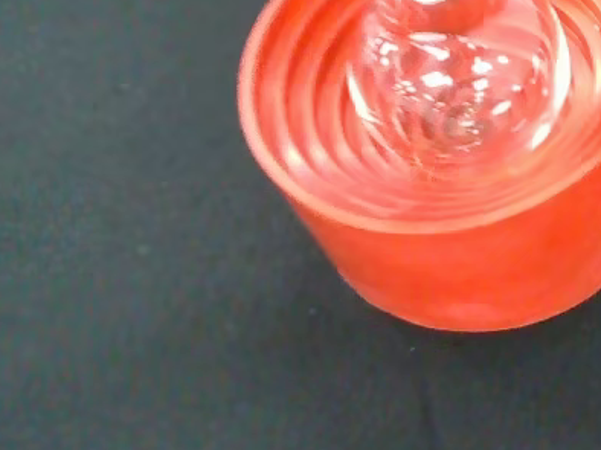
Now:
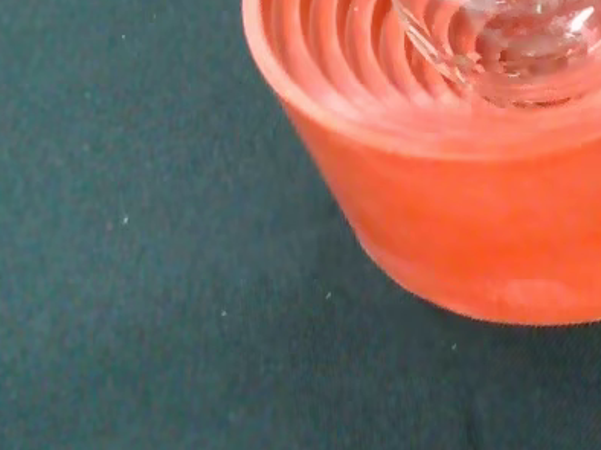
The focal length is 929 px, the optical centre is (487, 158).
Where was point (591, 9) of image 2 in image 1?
[507, 104]
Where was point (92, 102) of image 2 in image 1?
[104, 146]
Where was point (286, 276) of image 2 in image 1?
[277, 295]
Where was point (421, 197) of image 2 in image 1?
[383, 253]
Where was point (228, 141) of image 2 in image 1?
[222, 180]
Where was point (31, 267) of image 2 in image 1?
[68, 291]
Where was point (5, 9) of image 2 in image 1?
[17, 59]
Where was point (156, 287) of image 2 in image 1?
[173, 305]
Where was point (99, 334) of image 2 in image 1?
[130, 345]
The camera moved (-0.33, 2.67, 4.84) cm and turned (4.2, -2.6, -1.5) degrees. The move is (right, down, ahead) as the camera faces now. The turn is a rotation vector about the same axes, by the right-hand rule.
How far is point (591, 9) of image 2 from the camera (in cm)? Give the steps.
In image 1: (507, 104)
Lens distortion: small
Without the rotation = (507, 104) rotated by (-4.2, 2.6, 1.5) degrees = (550, 173)
Parallax in y = 173 - 9 = 164 px
Pixels from centre = 173 - 158 = 15 px
Depth = (focal length × move down - pixels from centre × move ahead) / parallax = (929 × 2.67 - 15 × 4.84) / 164 = (2480.43 - 72.6) / 164 = 2407.83 / 164 = 14.7 cm
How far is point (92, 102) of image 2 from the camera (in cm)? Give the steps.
In image 1: (104, 146)
Lens distortion: small
Without the rotation = (104, 146) rotated by (-4.2, 2.6, 1.5) degrees = (152, 204)
Parallax in y = 204 - 102 = 102 px
Pixels from centre = 204 - 158 = 46 px
Depth = (focal length × move down - pixels from centre × move ahead) / parallax = (929 × 2.67 - 46 × 4.84) / 102 = (2480.43 - 222.64) / 102 = 2257.79 / 102 = 22.1 cm
